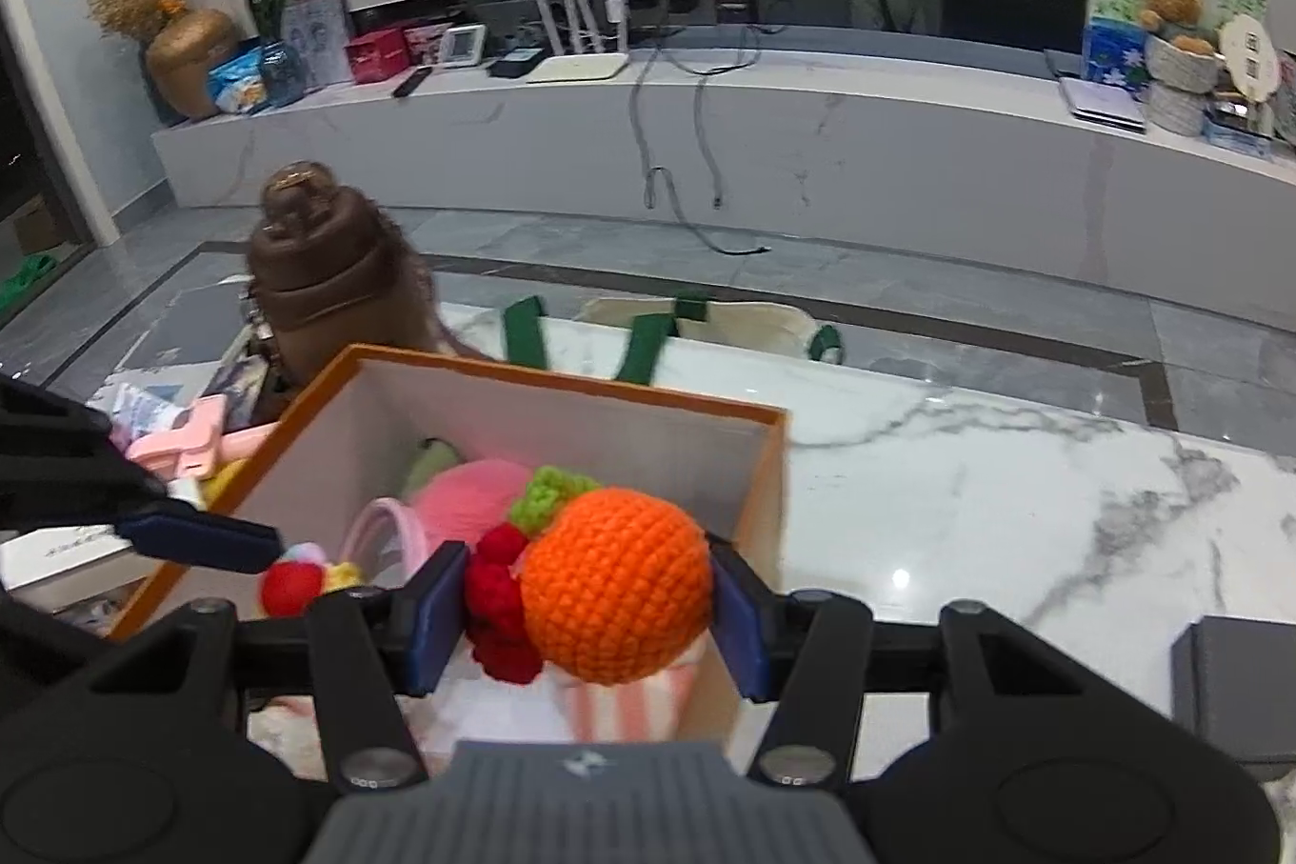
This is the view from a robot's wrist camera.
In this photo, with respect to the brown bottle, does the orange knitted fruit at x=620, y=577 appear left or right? right
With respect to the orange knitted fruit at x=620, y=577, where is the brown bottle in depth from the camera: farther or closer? farther
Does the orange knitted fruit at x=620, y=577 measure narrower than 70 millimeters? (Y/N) Y
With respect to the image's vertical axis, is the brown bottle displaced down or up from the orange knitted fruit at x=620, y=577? up
